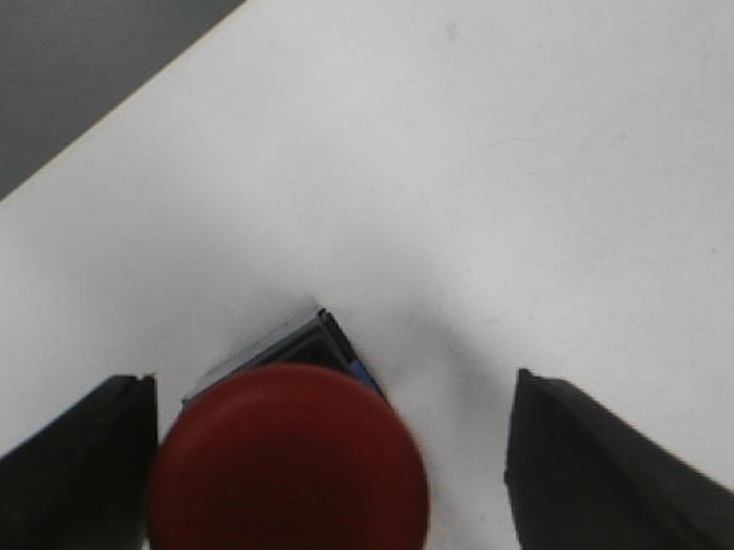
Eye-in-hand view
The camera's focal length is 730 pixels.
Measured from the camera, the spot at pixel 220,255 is 6.7 inches away.
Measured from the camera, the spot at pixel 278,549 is 3.8 inches away.
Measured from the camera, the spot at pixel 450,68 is 6.8 inches away.
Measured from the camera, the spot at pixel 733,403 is 7.2 inches away.
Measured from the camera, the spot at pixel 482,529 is 7.0 inches away.
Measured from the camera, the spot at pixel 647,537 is 3.2 inches away.
